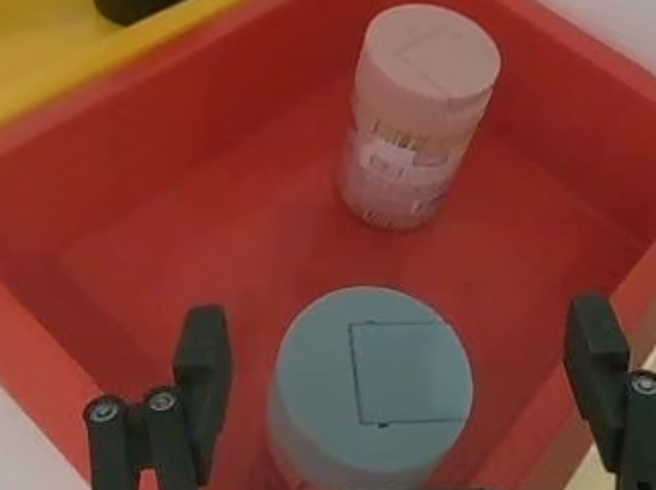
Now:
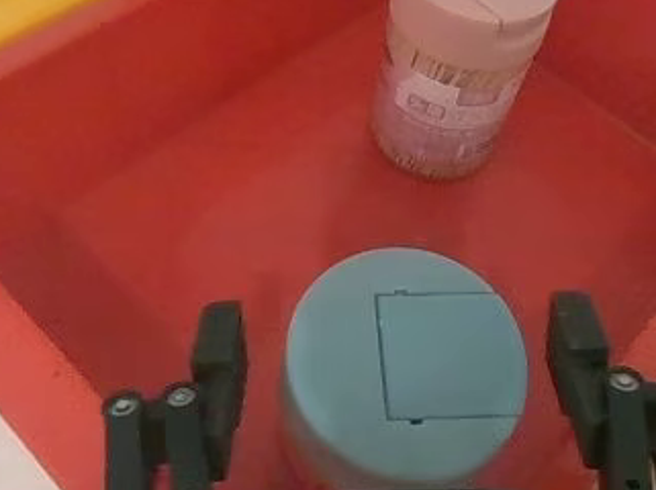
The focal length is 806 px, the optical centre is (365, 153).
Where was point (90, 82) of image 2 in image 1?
[97, 144]
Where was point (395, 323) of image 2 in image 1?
[366, 347]
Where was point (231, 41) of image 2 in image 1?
[215, 108]
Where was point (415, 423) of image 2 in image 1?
[383, 427]
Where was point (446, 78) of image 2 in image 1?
[403, 143]
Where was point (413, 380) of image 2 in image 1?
[382, 393]
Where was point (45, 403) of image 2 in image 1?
[76, 416]
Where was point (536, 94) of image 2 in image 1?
[480, 155]
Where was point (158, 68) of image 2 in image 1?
[153, 131]
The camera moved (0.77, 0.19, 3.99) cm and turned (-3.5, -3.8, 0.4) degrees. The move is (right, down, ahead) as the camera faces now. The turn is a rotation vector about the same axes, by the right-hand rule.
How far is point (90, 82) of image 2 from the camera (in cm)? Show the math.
In image 1: (97, 144)
Lens distortion: small
Corrected for the turn = (97, 144) rotated by (3.5, 3.8, -0.4) degrees = (154, 97)
Shift in x = 154 - 90 = 64 px
Pixels from centre = 154 - 365 = -211 px
Depth = (focal length * move right - pixels from centre * move ahead) / shift = (806 * 0.77 - (-211) * 3.99) / 64 = (620.62 - (-841.89)) / 64 = 1462.51 / 64 = 22.9 cm
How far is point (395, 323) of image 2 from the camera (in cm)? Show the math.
In image 1: (366, 347)
Lens distortion: small
Corrected for the turn = (366, 347) rotated by (3.5, 3.8, -0.4) degrees = (420, 296)
Shift in y = 296 - 323 = -27 px
Pixels from centre = 296 - 153 = 143 px
Depth = (focal length * move down - pixels from centre * move ahead) / shift = (806 * 0.19 - 143 * 3.99) / (-27) = (153.14 - 570.57) / (-27) = -417.43 / (-27) = 15.5 cm
